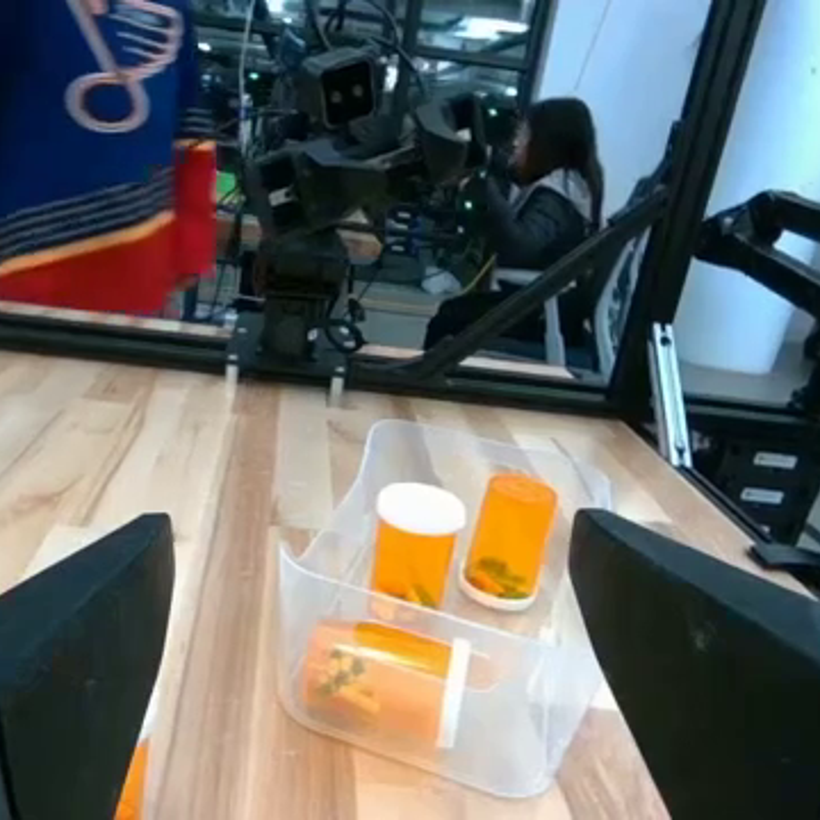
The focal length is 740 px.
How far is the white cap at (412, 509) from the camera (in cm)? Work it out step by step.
Real span ≈ 4.6 cm
Edges: (376, 509), (463, 509)
Span in the image = 463 - 376 = 87 px
Distance = focal length · real span / span in the image = 740 · 4.6 / 87 = 39.1 cm
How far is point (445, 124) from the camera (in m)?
0.528
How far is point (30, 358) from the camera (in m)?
0.758
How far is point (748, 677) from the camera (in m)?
0.069
